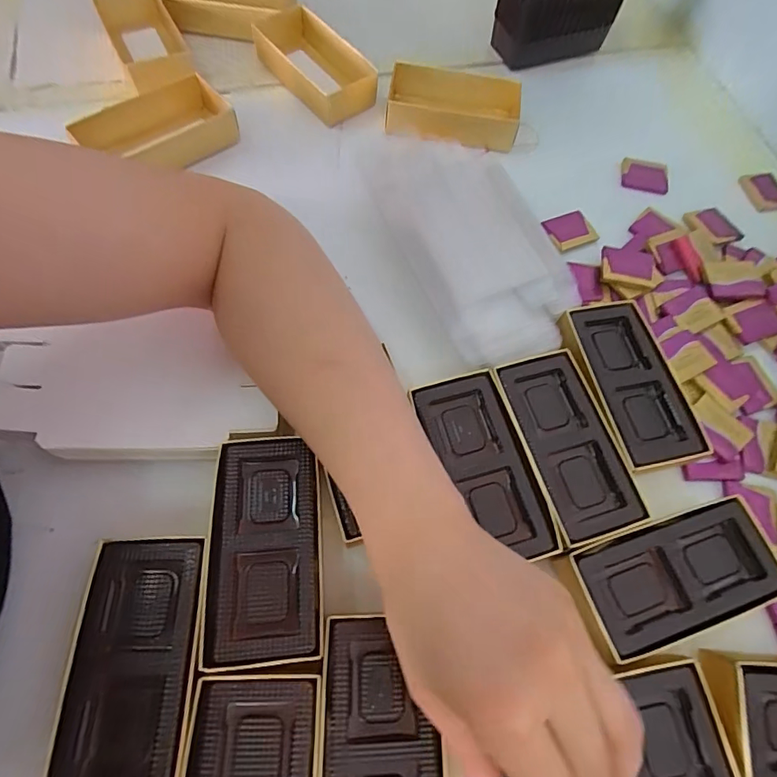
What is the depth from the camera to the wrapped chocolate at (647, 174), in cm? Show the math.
Opposite edges: (620, 171), (668, 181)
Actual size parallel to the image plane ≈ 4.4 cm
Size in pixels = √((668 - 620)² + (181 - 171)²) = 49 px
Focal length ≈ 470 px
Depth = focal length × actual size / size in pixels = 470 × 4.4 / 49 = 42.2 cm
